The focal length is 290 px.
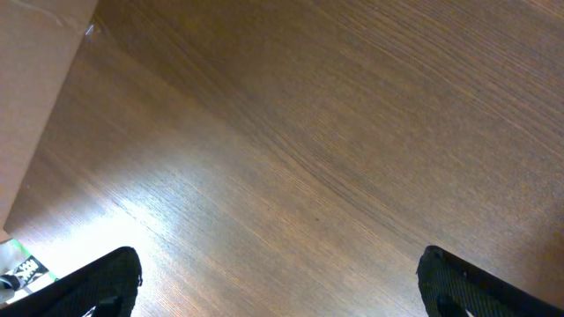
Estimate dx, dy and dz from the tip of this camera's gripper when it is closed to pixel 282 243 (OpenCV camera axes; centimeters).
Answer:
(-0.1, 7.6, 27.6)

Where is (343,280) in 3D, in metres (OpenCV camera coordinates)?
(0.074, 0.152, 0.356)

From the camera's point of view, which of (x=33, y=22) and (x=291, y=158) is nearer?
(x=291, y=158)

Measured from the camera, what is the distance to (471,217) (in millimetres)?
313

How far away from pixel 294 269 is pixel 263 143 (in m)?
0.17

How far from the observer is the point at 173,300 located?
426 millimetres

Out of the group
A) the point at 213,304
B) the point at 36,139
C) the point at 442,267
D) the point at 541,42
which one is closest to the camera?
the point at 442,267

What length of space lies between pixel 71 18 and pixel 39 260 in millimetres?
402

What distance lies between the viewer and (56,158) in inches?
17.78

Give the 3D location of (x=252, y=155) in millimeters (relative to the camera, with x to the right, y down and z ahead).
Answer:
(-40, -5, 369)

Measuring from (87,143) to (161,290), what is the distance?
0.25m

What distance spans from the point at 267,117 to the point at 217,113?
0.227 feet

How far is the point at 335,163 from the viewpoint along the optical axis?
0.34 meters

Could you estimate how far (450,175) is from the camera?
1.031 ft

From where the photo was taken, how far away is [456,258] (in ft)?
0.27

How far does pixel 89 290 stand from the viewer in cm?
7.1

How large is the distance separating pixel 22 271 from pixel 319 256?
0.53m

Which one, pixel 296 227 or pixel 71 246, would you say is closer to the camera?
pixel 296 227

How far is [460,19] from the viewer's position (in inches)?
11.72

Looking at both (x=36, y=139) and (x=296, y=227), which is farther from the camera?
(x=36, y=139)

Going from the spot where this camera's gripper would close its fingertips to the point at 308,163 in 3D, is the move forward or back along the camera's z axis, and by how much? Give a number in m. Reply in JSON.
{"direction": "forward", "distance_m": 0.257}

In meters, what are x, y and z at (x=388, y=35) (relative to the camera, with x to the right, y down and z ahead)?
(0.116, -0.137, 0.316)

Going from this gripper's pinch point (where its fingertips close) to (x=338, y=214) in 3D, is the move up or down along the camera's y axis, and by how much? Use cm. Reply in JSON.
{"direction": "down", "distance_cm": 3.4}

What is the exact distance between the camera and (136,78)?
0.40 metres

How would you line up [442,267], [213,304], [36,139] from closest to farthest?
[442,267]
[213,304]
[36,139]

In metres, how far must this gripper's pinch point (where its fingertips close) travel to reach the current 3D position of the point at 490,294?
0.06

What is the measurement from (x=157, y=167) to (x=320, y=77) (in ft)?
0.85
